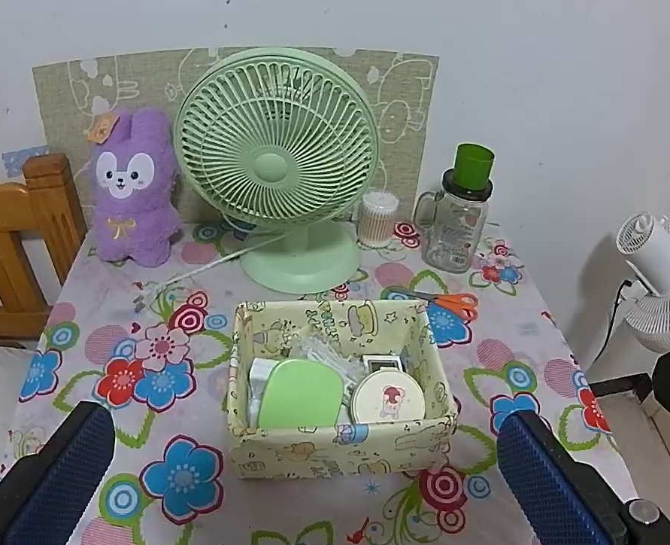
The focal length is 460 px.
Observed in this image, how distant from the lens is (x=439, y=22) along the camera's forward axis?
582 mm

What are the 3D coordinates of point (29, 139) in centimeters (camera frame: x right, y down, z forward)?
(-47.9, -21.3, 59.3)

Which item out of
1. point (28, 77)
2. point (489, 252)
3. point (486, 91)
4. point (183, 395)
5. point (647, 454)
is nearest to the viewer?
point (183, 395)

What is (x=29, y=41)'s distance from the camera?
1.629 feet

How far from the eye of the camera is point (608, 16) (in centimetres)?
58.0

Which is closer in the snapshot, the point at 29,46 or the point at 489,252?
the point at 29,46

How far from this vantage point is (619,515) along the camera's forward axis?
0.220ft

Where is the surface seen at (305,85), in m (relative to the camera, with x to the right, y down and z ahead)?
(-0.026, -0.178, 0.414)

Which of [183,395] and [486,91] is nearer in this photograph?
[183,395]

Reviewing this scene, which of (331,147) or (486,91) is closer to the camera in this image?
(331,147)

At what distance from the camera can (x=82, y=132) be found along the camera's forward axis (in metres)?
0.607

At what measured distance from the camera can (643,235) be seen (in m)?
0.705

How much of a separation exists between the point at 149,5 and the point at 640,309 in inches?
39.33

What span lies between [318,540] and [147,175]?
1.637 feet

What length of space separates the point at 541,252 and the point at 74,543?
0.929 meters

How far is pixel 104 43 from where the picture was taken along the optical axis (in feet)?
1.734

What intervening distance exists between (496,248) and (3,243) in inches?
34.00

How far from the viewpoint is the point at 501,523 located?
39.3 centimetres

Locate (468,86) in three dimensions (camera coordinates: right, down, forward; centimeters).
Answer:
(21.0, -28.5, 65.2)

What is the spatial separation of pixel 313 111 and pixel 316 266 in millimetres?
271

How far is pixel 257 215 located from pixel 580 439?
46.7 cm

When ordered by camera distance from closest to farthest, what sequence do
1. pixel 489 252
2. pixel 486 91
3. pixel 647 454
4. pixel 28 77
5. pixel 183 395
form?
pixel 183 395 → pixel 28 77 → pixel 486 91 → pixel 489 252 → pixel 647 454

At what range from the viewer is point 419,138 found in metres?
0.703
